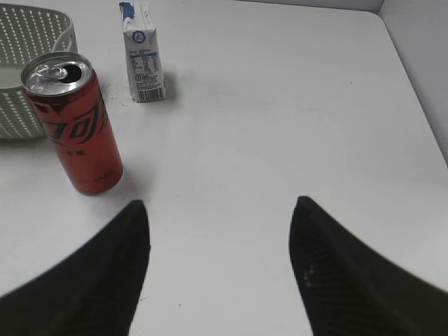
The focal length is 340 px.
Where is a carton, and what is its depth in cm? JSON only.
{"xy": [143, 61], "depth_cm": 40.9}
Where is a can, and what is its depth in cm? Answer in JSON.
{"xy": [75, 124], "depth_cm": 28.8}
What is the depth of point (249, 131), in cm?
43.7
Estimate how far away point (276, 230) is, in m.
0.352
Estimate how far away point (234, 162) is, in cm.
40.4
